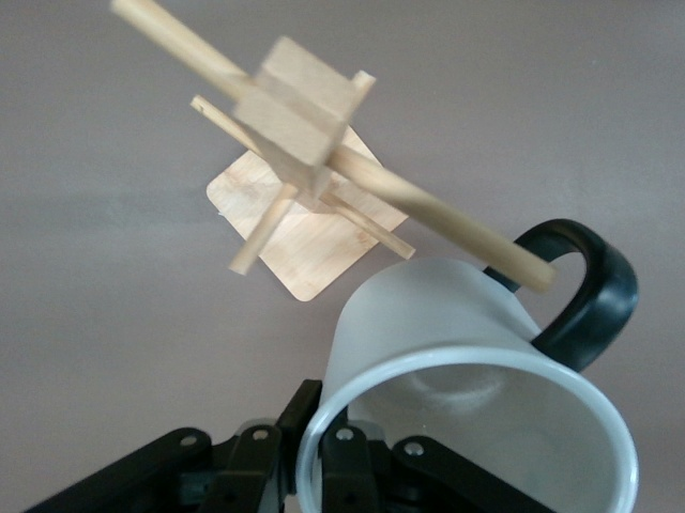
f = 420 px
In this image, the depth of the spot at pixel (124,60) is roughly 42 centimetres.
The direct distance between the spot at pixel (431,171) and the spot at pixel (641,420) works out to 39 centimetres.
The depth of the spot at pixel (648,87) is 46 centimetres.
